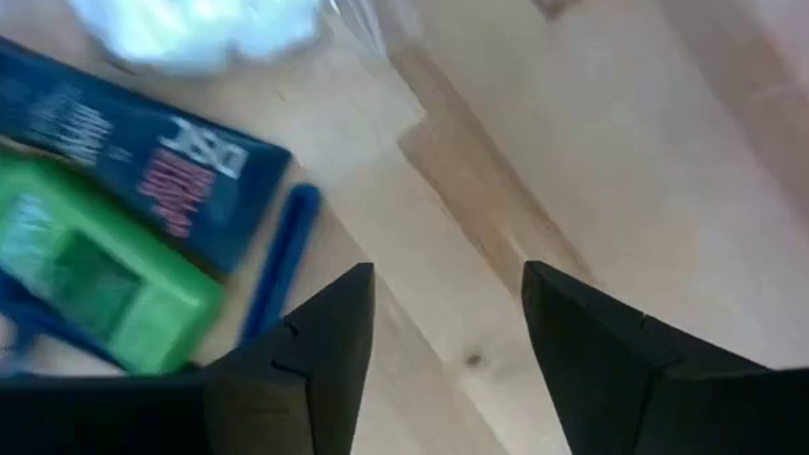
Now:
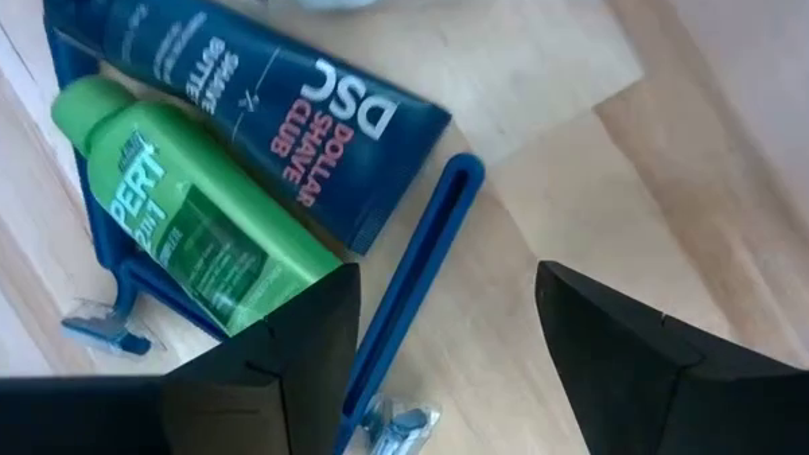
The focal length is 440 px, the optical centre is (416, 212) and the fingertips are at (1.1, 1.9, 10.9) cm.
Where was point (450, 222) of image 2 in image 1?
[296, 238]
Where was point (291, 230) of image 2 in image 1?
[168, 259]
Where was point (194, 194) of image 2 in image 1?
[78, 236]
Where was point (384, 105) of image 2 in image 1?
[237, 151]
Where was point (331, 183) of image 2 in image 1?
[199, 216]
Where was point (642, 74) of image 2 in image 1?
[425, 115]
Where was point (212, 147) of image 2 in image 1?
[92, 194]
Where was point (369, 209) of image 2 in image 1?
[235, 234]
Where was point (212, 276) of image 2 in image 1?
[94, 302]
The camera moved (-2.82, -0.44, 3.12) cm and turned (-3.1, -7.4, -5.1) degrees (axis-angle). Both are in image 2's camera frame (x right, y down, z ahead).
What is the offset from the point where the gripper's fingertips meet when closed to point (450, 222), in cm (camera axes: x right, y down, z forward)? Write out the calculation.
In image 1: (296, 238)
Lens distortion: small
Without the rotation = (296, 238) rotated by (3.1, 7.4, 5.1) degrees = (355, 206)
Shift in x = 355 - 450 = -95 px
Pixels from centre = 355 - 416 = -61 px
Depth = (focal length * move right - pixels from centre * move ahead) / shift = (440 * (-2.82) - (-61) * 3.12) / (-95) = (-1240.8 - (-190.32)) / (-95) = -1050.48 / (-95) = 11.1 cm
Right of the camera = (x - centre x) * depth / focal length = (450 - 416) * 11.1 / 440 = 0.9 cm
Down from the camera = (y - centre y) * depth / focal length = (222 - 212) * 11.1 / 440 = 0.3 cm
From the fingertips = (right, down, depth) - fingertips = (0.9, 0.3, 11.1) - (1.1, 1.9, 10.9) = (-0.2, -1.6, 0.2) cm
Is that point where the fingertips would close? maybe
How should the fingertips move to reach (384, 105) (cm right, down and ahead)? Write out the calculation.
In image 1: (237, 151)
Lens distortion: small
Without the rotation = (237, 151) rotated by (3.1, 7.4, 5.1) degrees = (306, 117)
Shift in x = 306 - 384 = -78 px
Pixels from centre = 306 - 416 = -110 px
Depth = (focal length * move right - pixels from centre * move ahead) / shift = (440 * (-2.82) - (-110) * 3.12) / (-78) = (-1240.8 - (-343.2)) / (-78) = -897.6 / (-78) = 11.5 cm
Right of the camera = (x - centre x) * depth / focal length = (384 - 416) * 11.5 / 440 = -0.8 cm
Down from the camera = (y - centre y) * depth / focal length = (105 - 212) * 11.5 / 440 = -2.8 cm
From the fingertips = (right, down, depth) - fingertips = (-0.8, -2.8, 11.5) - (1.1, 1.9, 10.9) = (-1.9, -4.7, 0.6) cm
Is that point where the fingertips would close? no
